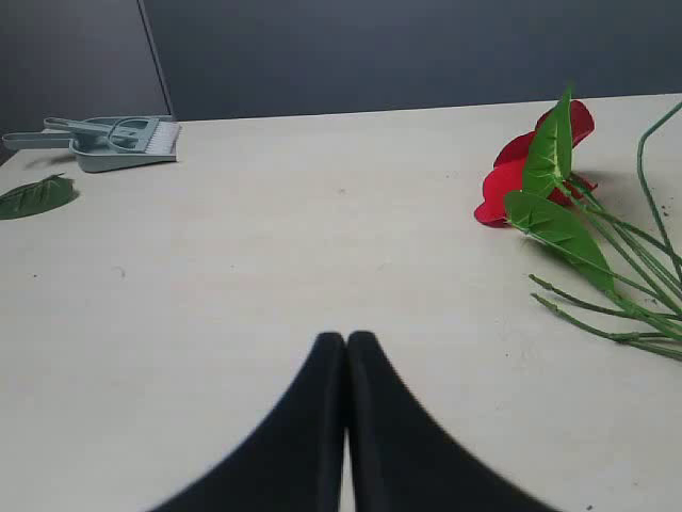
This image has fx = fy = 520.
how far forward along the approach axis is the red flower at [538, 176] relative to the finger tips Looks like 28.0cm.
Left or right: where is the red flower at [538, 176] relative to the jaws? The answer is right.
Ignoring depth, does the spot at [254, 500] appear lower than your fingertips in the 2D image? Yes.
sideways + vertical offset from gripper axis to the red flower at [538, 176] It's 14.7cm to the right and 2.7cm down.
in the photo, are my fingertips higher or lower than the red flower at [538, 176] In the photo, the fingertips appear lower than the red flower at [538, 176].
